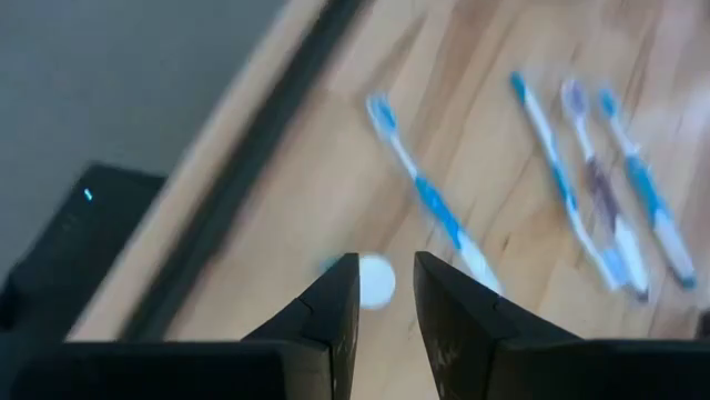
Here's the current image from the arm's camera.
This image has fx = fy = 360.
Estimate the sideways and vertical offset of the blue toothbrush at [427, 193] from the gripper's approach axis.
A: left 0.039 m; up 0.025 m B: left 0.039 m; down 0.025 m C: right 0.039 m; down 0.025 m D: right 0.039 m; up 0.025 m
C
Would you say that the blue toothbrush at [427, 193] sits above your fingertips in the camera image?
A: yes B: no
A
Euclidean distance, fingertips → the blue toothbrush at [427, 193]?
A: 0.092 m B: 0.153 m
B
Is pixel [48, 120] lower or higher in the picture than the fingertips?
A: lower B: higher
B
